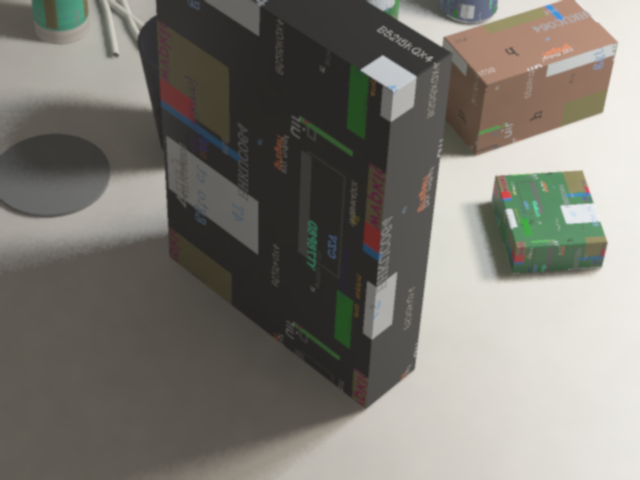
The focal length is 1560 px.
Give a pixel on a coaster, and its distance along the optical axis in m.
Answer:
(52, 175), 1.246 m

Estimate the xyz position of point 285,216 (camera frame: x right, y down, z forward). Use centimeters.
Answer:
(-2.3, -1.6, 104.0)

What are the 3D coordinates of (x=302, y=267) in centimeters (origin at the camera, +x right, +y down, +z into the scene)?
(-1.2, 1.9, 105.8)

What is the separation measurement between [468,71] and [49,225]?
1.159ft

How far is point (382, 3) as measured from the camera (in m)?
1.304

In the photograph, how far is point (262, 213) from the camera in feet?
3.476

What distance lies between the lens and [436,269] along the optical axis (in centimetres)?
119.3

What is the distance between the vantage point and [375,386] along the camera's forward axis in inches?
42.80

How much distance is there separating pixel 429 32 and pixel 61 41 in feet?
1.069

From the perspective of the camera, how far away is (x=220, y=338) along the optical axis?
113.8 cm

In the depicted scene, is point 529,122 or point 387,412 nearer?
point 387,412

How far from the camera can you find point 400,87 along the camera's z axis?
89.0cm

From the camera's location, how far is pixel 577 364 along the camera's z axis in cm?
113.2

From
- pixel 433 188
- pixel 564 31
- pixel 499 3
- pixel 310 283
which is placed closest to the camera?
pixel 433 188

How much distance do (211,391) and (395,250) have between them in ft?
0.633

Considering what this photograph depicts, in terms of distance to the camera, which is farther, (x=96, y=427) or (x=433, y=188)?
(x=96, y=427)

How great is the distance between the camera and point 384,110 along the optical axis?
35.49 inches

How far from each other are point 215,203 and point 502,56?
29.5 centimetres
